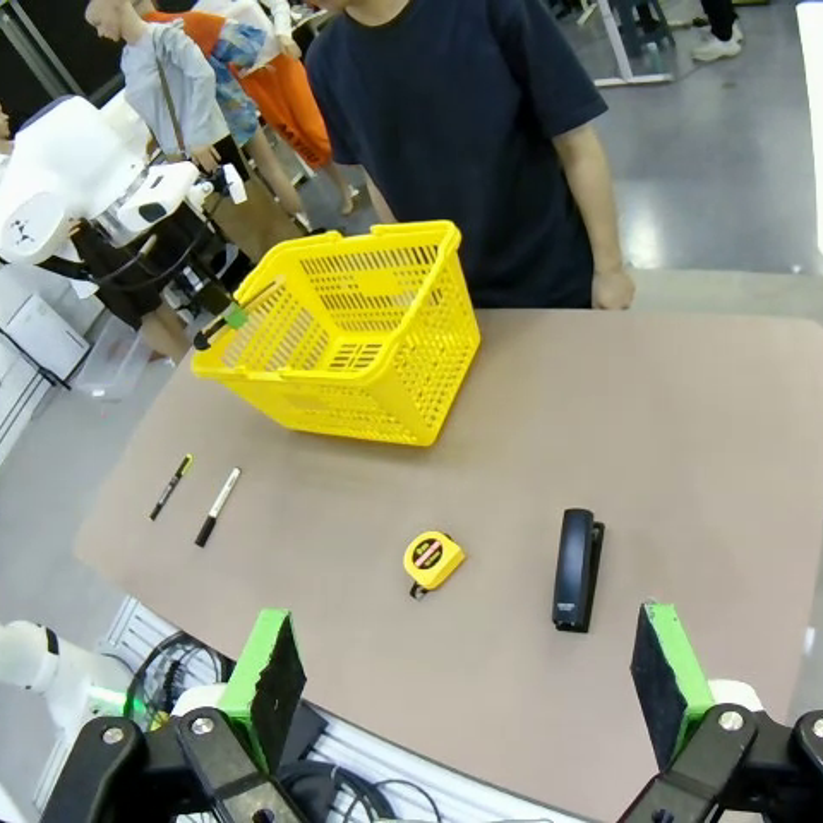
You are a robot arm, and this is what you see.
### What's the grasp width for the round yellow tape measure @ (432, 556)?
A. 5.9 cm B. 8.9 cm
A

